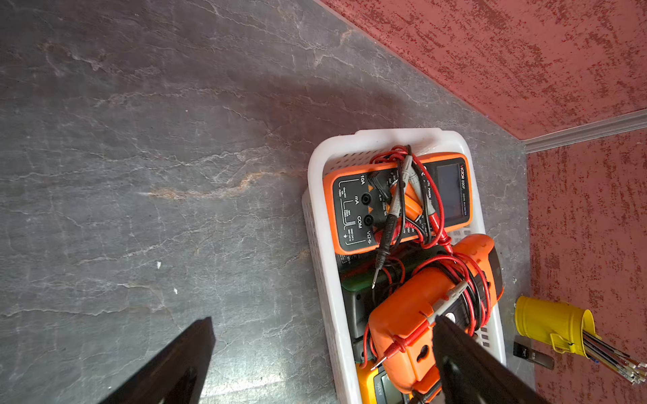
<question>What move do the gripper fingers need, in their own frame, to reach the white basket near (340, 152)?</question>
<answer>right 1.8 cm, up 3.0 cm, forward 14.5 cm</answer>
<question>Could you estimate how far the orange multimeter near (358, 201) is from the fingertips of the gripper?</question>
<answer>12.9 cm</answer>
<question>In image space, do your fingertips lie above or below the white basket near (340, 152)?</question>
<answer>below</answer>
